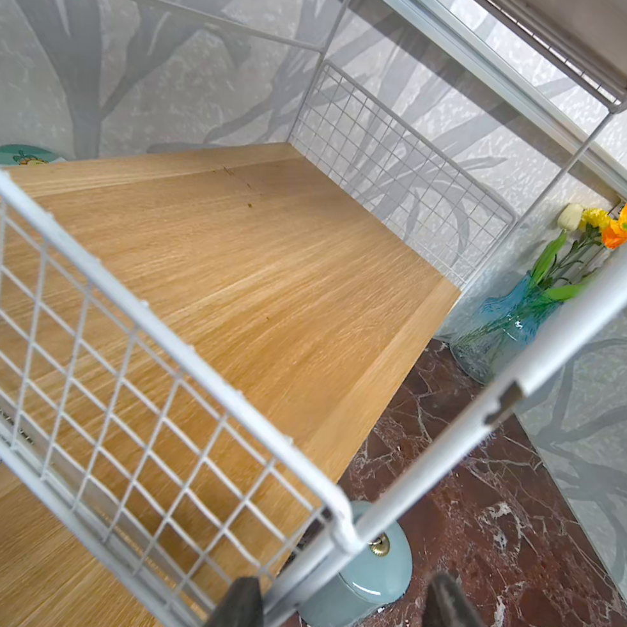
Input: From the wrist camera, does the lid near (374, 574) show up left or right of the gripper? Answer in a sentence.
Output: The lid near (374, 574) lies to the gripper's right.
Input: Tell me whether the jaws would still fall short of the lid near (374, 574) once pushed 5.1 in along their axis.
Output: Yes.
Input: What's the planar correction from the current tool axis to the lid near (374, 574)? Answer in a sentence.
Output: It's 0.9 in right and 8.3 in down.
